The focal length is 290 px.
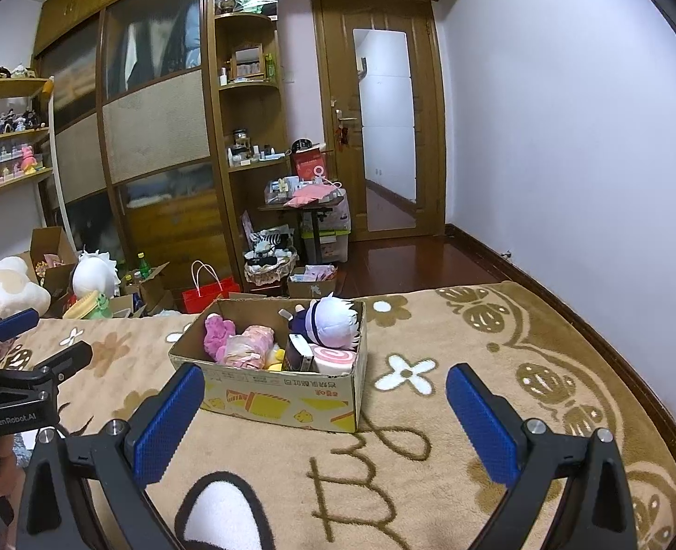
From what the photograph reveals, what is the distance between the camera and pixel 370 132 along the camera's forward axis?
189.4cm

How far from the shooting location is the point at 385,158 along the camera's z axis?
1.99 m

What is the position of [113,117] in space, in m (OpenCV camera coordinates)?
(-1.202, -0.871, 1.024)

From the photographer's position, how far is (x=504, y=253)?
1580mm

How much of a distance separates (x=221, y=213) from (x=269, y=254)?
1.095 ft

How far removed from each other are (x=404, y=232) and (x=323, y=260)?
814mm

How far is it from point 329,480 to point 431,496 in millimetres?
116

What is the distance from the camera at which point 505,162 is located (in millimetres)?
1391

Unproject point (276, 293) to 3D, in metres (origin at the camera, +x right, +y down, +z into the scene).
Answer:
(-0.311, 0.095, 1.429)

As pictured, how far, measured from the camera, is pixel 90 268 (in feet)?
2.77

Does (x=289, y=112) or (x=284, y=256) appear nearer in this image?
(x=284, y=256)

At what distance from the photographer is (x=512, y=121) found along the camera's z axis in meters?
1.23

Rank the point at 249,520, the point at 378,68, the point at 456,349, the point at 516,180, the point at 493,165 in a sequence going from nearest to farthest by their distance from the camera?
the point at 249,520, the point at 456,349, the point at 516,180, the point at 493,165, the point at 378,68

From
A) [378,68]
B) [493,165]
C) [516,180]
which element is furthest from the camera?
[378,68]

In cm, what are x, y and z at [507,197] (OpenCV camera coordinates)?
(101.0, -46.1, 145.2)

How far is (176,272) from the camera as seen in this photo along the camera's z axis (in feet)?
5.05

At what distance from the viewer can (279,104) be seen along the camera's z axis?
139.6cm

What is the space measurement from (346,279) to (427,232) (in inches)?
37.34

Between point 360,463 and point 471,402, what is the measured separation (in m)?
0.26

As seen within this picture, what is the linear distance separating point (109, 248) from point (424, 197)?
7.521ft

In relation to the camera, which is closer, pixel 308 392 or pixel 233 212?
pixel 308 392

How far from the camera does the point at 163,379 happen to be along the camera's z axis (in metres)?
0.41

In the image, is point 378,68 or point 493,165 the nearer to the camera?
point 493,165
